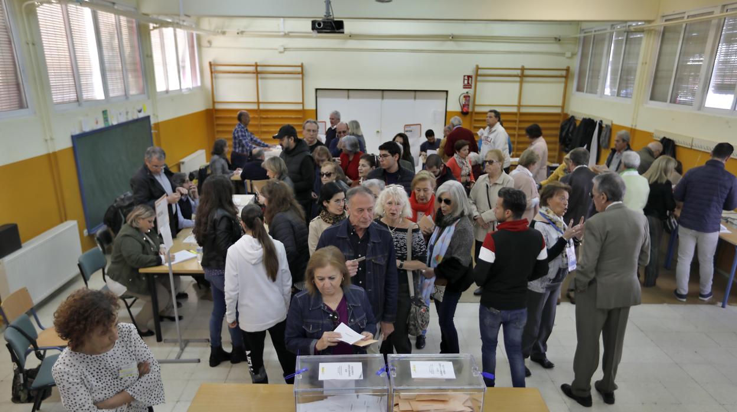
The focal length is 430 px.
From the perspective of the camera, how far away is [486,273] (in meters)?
2.79

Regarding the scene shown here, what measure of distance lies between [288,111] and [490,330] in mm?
8898

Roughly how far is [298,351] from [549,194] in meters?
2.20

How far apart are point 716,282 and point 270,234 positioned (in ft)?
18.7

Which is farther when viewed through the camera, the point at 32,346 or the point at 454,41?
the point at 454,41

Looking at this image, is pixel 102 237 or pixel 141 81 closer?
pixel 102 237

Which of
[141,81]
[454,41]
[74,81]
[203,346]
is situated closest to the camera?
[203,346]

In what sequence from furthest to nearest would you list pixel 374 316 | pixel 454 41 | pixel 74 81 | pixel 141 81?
pixel 454 41
pixel 141 81
pixel 74 81
pixel 374 316

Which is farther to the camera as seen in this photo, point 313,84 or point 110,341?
point 313,84

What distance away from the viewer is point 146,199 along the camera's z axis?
4637 mm

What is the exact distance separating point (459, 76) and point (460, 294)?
331 inches

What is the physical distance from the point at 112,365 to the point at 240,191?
18.7 feet

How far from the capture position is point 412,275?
3119 millimetres

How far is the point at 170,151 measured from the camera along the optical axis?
862 cm

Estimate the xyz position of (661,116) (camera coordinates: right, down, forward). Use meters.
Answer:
(4.79, -1.47, 7.10)

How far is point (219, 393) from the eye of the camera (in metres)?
2.24

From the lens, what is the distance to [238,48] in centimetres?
1045

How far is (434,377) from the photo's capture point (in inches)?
77.0

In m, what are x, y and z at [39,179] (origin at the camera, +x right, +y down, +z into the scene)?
(-3.77, -0.31, 4.97)

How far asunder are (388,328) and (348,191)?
0.97 meters

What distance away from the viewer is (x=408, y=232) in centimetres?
303

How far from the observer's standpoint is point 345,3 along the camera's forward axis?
7.42m

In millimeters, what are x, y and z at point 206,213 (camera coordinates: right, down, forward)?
(-1256, 57, 3357)
